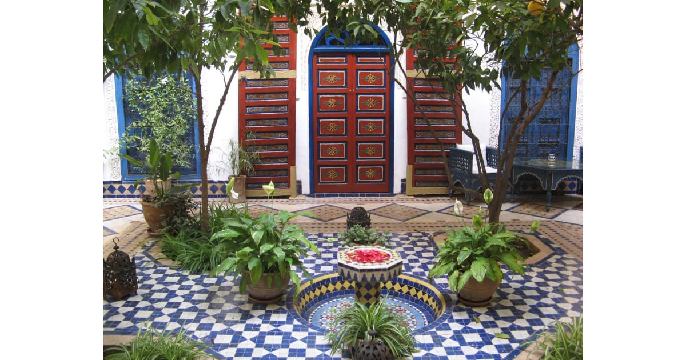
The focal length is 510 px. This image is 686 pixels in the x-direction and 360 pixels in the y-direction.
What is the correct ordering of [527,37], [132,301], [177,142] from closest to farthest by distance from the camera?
[527,37] < [132,301] < [177,142]

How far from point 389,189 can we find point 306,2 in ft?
13.2

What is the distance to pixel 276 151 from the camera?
25.0 feet

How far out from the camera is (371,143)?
7816 millimetres

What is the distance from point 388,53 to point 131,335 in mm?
5745

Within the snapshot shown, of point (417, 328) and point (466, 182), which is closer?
point (417, 328)

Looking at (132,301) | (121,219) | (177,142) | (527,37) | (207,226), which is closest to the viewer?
(527,37)

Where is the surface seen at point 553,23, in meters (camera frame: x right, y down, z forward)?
(1.29, -0.96, 3.10)

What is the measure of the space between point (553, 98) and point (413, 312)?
516cm

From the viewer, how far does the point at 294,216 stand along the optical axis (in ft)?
12.8

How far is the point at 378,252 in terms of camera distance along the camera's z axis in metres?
3.71

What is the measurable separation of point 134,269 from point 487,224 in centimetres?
267

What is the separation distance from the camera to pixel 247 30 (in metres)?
2.07

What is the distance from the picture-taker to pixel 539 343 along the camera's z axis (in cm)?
277

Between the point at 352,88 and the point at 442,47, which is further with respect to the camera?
the point at 352,88

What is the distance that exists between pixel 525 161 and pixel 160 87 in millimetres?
5413

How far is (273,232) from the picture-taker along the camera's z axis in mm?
3693

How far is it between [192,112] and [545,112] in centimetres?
528

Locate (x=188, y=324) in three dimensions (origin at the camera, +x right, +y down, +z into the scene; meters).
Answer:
(-1.02, 0.96, 3.33)

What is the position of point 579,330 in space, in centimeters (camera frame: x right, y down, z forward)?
(119, 76, 255)

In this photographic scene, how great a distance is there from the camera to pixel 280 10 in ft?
13.4

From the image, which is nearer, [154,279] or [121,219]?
[154,279]

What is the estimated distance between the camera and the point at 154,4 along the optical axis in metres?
1.60
